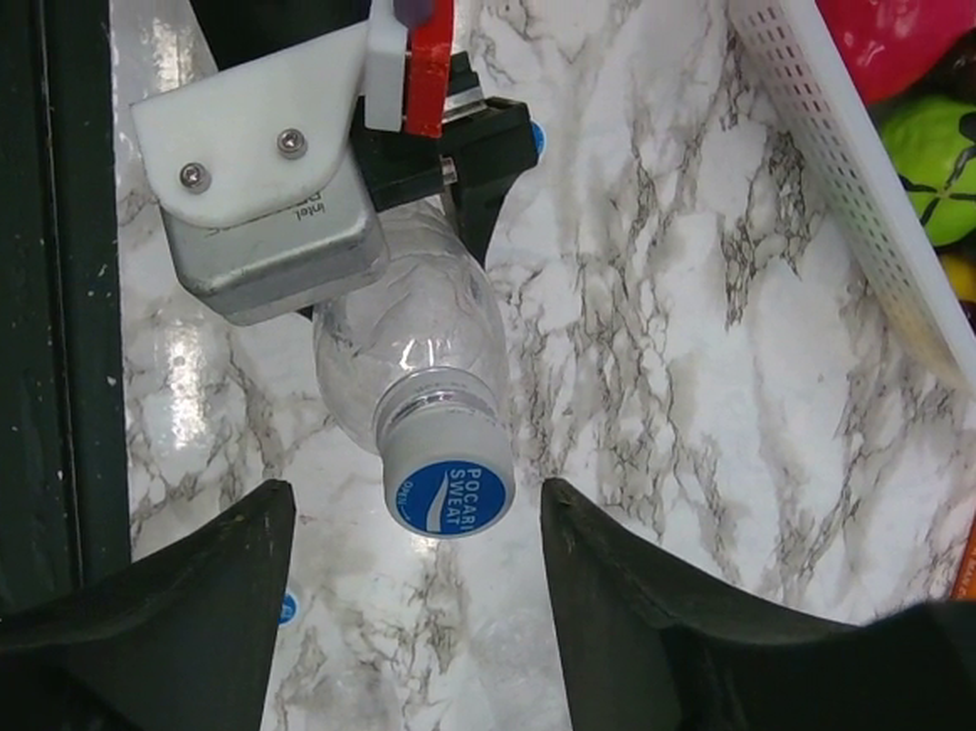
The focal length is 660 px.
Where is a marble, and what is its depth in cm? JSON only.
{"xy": [716, 382], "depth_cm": 44.0}
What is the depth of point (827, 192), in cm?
40.0
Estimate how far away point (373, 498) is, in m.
0.43
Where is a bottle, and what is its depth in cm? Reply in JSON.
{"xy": [410, 348], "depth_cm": 16.8}
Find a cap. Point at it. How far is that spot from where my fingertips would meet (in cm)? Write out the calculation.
Where the fingertips would meet: at (415, 494), depth ≈ 14.9 cm
Cap: at (447, 454), depth ≈ 14.1 cm
Ahead = object depth − fingertip depth = 14.1 − 14.9 = -0.8 cm
Right of the fingertips ≈ 0.7 cm
Down from the fingertips ≈ -0.9 cm
Total distance = √(ahead² + right² + down²) = √((-0.8)² + 0.7² + (-0.9)²) = 1.4 cm
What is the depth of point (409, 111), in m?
0.12
